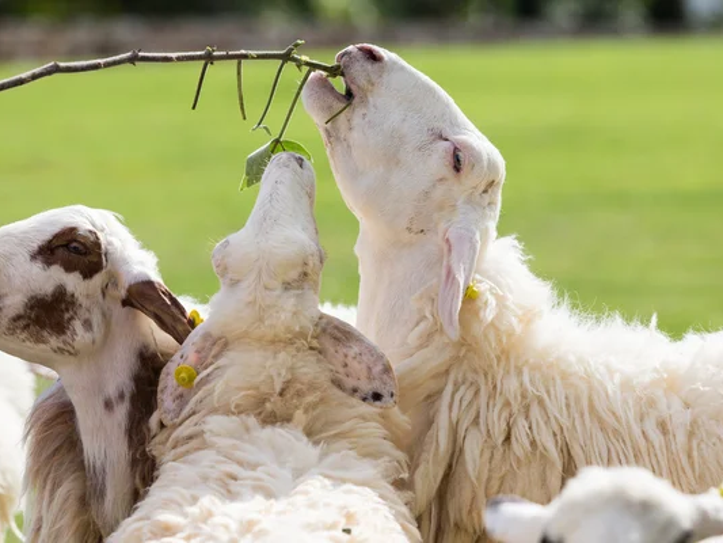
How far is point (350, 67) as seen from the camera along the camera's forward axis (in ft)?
26.5

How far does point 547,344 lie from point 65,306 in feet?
4.83

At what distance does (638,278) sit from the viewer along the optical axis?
21.7 metres

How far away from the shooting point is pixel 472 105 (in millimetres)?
48843

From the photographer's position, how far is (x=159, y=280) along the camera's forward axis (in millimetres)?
7277

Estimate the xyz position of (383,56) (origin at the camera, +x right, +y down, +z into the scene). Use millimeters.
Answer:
(62, -612, 8109)

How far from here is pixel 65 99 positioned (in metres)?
55.3

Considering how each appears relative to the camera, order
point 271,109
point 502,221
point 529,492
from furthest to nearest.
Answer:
1. point 271,109
2. point 502,221
3. point 529,492

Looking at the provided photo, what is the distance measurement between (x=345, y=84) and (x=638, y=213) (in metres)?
20.9

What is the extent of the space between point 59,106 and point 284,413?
150 ft

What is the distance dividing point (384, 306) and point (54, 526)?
4.24ft

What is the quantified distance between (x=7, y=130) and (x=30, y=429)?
125 ft

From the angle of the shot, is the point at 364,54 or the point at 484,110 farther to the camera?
the point at 484,110

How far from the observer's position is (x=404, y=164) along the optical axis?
798cm

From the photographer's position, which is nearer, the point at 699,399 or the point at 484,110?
the point at 699,399

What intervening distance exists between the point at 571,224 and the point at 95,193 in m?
6.03

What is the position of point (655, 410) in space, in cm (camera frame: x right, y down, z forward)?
(79, 37, 761)

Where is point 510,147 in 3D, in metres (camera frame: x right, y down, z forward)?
(2.06, -1.71, 39.28)

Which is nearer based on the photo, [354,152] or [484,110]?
[354,152]

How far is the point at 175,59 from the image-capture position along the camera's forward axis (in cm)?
696

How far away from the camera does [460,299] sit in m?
7.36

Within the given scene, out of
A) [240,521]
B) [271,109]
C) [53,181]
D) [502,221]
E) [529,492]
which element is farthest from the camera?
[271,109]

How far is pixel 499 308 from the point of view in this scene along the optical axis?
25.9 feet
